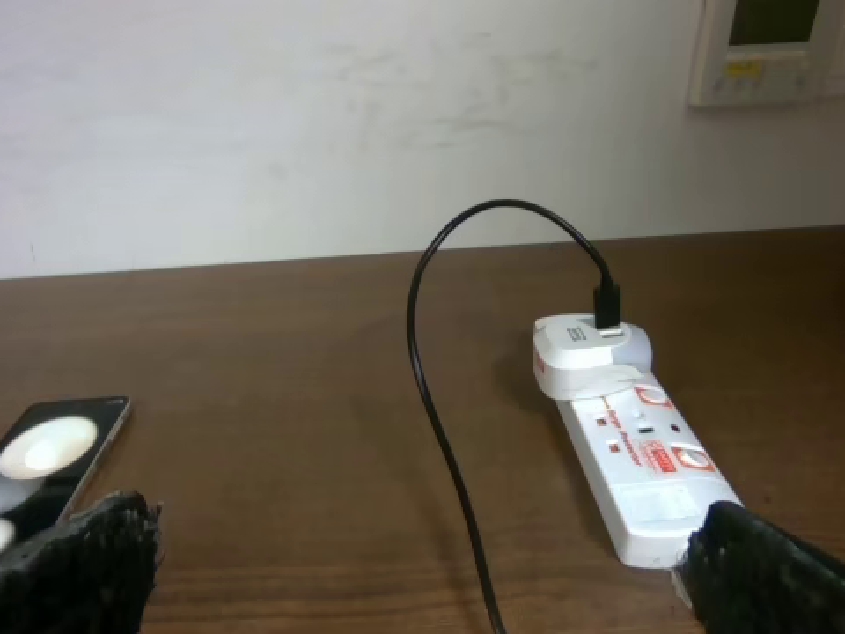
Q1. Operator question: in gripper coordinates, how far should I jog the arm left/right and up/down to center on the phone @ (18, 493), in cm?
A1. The gripper should go 23.9 cm left and 15.8 cm down.

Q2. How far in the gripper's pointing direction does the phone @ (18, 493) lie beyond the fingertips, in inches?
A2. 7.1 in or so.

